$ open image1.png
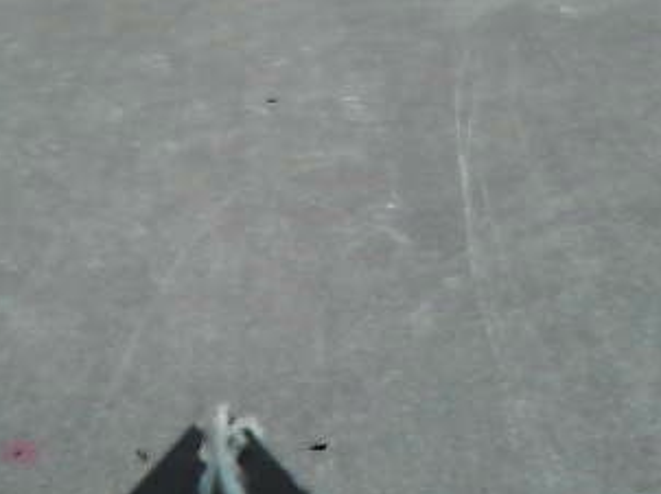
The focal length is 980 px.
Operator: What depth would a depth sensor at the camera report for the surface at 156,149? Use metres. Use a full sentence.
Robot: The surface at 156,149 sits 0.447 meters from the camera.
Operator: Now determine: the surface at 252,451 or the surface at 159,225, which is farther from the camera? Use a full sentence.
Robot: Of the surface at 252,451 and the surface at 159,225, the more remote from the camera is the surface at 159,225.
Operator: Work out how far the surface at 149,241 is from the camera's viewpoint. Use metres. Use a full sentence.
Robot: The camera's distance to the surface at 149,241 comes out to 0.384 meters.
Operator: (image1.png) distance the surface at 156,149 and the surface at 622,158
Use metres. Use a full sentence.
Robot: A string stretched from the surface at 156,149 to the surface at 622,158 would measure 0.209 meters.
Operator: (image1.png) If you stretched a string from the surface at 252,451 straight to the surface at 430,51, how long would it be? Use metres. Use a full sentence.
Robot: The surface at 252,451 and the surface at 430,51 are 0.459 meters apart.
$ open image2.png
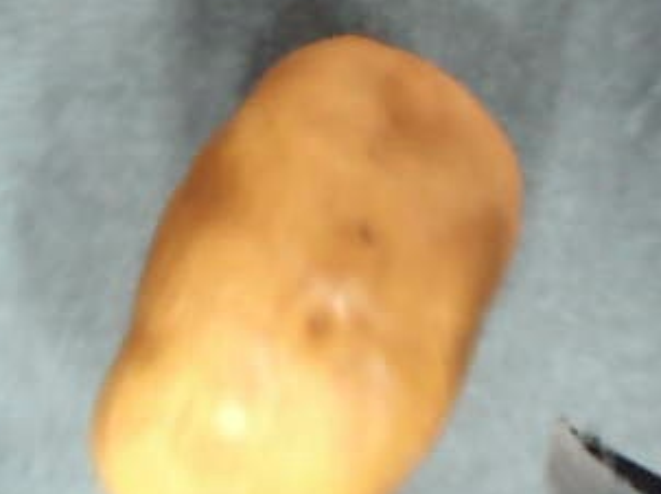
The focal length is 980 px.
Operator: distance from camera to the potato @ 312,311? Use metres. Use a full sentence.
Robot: From where the picture was taken, the potato @ 312,311 is about 0.148 meters away.
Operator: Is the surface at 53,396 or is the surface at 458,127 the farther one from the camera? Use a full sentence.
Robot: Of the surface at 53,396 and the surface at 458,127, the one with the larger depth is the surface at 53,396.
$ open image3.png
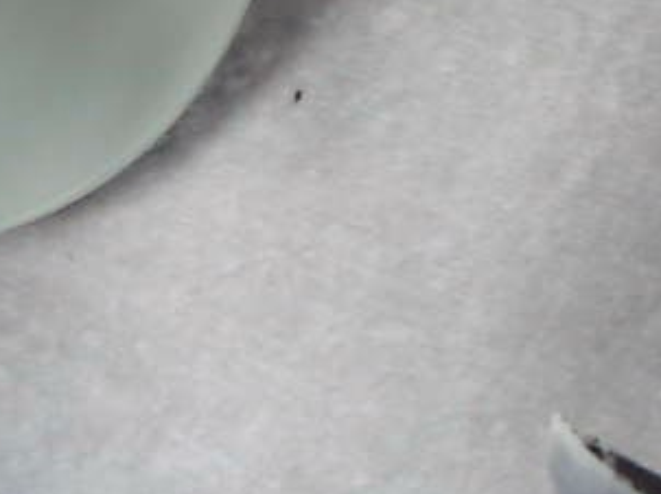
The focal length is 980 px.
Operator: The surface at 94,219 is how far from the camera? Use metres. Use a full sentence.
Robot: The z-distance from the camera to the surface at 94,219 is 0.341 meters.
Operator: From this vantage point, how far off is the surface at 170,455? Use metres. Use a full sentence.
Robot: Measured from the camera, the surface at 170,455 is 0.115 meters away.
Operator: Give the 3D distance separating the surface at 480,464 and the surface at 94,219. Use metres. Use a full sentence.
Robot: The straight-line distance between the surface at 480,464 and the surface at 94,219 is 0.153 meters.
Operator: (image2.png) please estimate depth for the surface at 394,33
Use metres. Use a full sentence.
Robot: Measured from the camera, the surface at 394,33 is 0.195 meters away.
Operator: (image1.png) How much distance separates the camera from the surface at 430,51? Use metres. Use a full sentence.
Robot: The range from the camera to the surface at 430,51 is 0.554 meters.
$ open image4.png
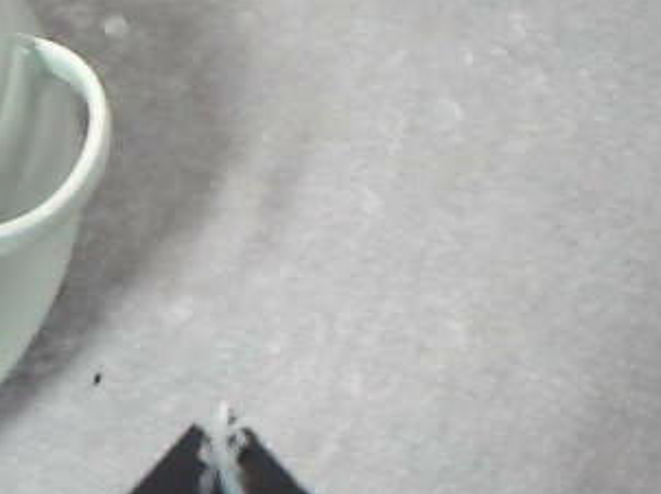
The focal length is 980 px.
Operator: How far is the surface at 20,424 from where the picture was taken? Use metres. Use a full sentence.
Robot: In this image, the depth of the surface at 20,424 is roughly 0.364 meters.
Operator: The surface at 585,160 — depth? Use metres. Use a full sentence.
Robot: The range from the camera to the surface at 585,160 is 0.415 meters.
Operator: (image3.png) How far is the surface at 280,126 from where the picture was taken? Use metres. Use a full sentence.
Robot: Seen from the camera, the surface at 280,126 lies at a depth of 0.336 meters.
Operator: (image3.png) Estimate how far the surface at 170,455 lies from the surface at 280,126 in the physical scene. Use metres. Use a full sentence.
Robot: The Euclidean distance from the surface at 280,126 to the surface at 170,455 measures 0.231 meters.
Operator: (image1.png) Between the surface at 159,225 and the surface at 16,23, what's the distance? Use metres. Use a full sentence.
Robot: A string stretched from the surface at 159,225 to the surface at 16,23 would measure 0.244 meters.
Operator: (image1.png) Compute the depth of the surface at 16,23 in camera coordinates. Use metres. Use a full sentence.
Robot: The depth of the surface at 16,23 is 0.569 meters.
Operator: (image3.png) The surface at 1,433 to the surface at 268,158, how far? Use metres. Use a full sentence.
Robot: The real-world distance between the surface at 1,433 and the surface at 268,158 is approximately 0.133 meters.
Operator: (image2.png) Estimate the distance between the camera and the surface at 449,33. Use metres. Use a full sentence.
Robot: The z-distance from the camera to the surface at 449,33 is 0.194 meters.
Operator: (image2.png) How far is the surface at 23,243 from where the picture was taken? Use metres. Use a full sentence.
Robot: From where the picture was taken, the surface at 23,243 is about 0.209 meters away.
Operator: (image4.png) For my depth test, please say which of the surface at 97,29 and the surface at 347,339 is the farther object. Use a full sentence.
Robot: Checking the surface at 97,29 against the surface at 347,339, the farther from the camera turns out to be the surface at 97,29.
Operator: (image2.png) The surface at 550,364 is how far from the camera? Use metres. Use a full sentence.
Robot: From where the picture was taken, the surface at 550,364 is about 0.201 meters away.
